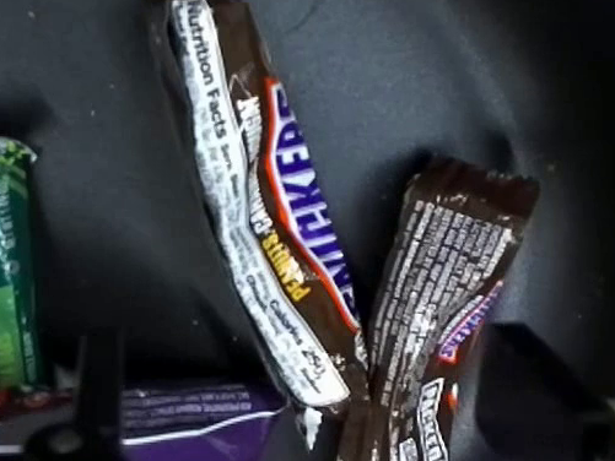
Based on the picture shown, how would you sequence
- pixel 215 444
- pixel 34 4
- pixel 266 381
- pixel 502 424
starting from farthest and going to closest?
1. pixel 266 381
2. pixel 215 444
3. pixel 34 4
4. pixel 502 424

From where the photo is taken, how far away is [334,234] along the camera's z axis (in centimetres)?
25.2

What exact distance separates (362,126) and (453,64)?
28 mm

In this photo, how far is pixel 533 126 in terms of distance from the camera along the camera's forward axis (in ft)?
0.860

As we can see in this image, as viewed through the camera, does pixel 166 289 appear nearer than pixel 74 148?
No

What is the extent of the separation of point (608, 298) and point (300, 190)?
91 mm

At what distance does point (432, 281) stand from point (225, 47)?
0.086 meters

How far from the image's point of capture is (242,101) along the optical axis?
0.216 metres

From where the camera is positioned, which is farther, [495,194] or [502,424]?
[495,194]

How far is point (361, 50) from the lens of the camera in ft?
0.806

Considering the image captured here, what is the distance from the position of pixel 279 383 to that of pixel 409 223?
5.6 centimetres

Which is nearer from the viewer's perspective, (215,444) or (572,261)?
(215,444)

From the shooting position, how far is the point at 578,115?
249 mm

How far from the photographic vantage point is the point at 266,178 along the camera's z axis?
9.11 inches

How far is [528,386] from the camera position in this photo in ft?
0.487

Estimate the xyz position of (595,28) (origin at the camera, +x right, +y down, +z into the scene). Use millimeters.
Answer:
(64, -45, 222)

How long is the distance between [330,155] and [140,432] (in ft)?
0.301

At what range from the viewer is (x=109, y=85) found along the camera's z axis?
0.757ft

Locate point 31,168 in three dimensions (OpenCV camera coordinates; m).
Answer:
(-0.074, -0.017, 0.232)

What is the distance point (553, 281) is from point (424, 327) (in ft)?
0.174

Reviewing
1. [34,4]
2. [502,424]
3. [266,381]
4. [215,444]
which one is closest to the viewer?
[502,424]

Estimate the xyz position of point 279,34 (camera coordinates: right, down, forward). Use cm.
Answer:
(-0.8, -5.1, 23.8)

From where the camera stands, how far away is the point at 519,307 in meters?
0.286
